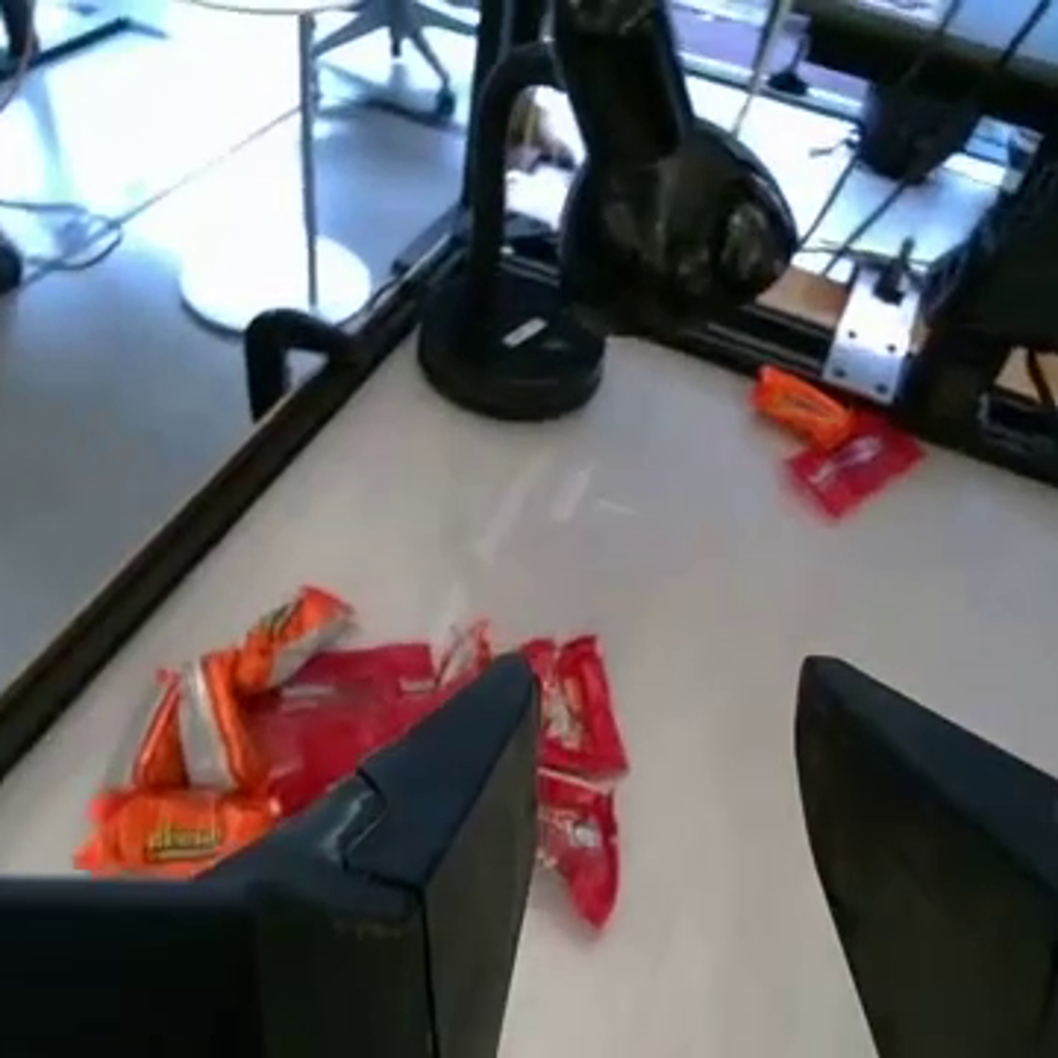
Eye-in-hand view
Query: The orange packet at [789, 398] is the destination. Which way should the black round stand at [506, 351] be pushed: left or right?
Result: Right
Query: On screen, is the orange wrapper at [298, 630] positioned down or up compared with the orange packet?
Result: Down
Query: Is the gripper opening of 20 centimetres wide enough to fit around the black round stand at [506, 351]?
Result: Yep
